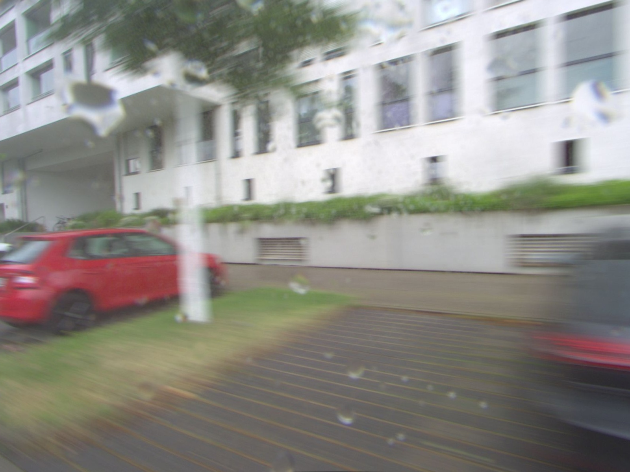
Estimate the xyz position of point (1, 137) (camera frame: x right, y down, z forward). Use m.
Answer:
(-18.36, -5.52, 23.81)

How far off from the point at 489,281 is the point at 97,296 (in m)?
7.16

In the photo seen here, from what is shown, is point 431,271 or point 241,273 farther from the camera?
point 241,273

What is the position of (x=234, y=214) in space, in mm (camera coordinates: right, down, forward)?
(-2698, -680, 13204)

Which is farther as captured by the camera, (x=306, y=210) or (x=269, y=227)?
(x=269, y=227)

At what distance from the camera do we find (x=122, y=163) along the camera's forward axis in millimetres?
22266

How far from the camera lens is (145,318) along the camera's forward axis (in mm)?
6013

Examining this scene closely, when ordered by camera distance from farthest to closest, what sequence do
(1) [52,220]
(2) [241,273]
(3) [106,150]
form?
(1) [52,220] → (3) [106,150] → (2) [241,273]

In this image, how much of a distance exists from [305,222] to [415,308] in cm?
607

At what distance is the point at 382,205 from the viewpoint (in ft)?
33.0

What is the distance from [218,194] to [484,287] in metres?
13.4

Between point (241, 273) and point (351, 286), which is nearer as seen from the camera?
point (351, 286)

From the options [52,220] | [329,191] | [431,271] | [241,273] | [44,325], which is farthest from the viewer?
[52,220]

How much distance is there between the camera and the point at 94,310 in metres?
6.07

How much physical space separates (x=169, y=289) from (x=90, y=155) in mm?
21036

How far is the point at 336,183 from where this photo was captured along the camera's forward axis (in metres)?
14.6

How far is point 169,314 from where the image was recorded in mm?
5887

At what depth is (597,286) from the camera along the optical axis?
1847 mm

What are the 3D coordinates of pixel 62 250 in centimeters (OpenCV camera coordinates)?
(-365, 21, 581)

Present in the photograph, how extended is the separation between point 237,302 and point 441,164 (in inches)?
338

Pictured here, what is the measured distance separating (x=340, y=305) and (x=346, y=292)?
1.15m

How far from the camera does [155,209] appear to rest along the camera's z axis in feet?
55.3

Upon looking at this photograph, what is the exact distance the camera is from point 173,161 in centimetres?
1978
